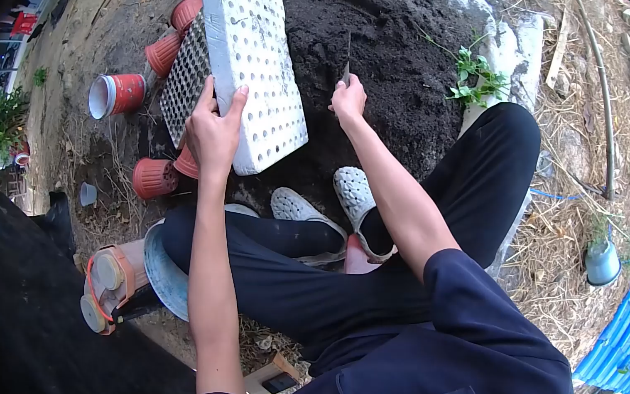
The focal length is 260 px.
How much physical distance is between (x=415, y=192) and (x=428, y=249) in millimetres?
97

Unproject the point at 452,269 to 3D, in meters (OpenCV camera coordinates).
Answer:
(0.159, 0.082, 0.258)

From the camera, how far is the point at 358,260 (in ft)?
2.115

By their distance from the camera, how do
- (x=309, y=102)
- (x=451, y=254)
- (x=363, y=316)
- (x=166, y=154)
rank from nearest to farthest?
(x=451, y=254)
(x=363, y=316)
(x=309, y=102)
(x=166, y=154)

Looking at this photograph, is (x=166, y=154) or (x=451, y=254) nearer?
(x=451, y=254)

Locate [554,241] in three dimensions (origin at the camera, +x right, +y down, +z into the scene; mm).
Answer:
(883, 148, 625)

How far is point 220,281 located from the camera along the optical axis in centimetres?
33.5

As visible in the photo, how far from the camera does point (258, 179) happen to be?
33.70 inches

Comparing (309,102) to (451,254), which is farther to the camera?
(309,102)

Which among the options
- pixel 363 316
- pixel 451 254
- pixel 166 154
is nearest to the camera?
pixel 451 254

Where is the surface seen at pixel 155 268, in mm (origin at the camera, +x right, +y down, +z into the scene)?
(-492, 204, 650)

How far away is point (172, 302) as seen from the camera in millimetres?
631

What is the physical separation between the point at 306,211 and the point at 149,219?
31.06 inches

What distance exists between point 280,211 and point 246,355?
26.48 inches

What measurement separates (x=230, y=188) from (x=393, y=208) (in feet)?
2.194

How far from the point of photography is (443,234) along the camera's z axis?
331 millimetres

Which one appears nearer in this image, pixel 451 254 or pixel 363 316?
pixel 451 254

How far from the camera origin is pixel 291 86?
1.788 ft

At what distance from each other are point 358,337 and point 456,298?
0.233 meters

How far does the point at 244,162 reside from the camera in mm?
395

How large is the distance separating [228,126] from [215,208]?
0.114m

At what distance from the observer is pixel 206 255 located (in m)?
0.327

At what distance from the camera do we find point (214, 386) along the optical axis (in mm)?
243
